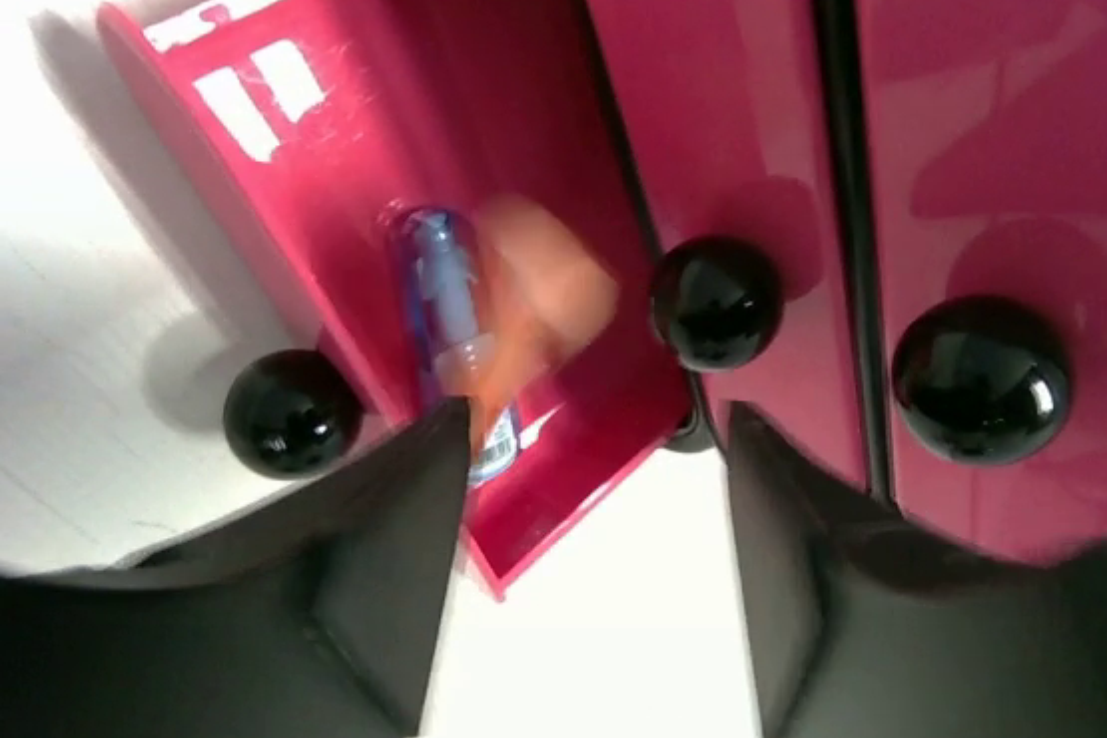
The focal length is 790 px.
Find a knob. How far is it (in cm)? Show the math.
Position in the image: (982, 389)
Endpoints: (981, 298), (981, 463)
Apparent span = 463 - 298 = 165 px
Real span ~ 2.9 cm
Distance = focal length * real span / apparent span = 790 * 2.9 / 165 = 13.9 cm
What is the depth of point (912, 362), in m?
0.141
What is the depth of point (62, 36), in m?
0.153
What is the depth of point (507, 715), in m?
0.317
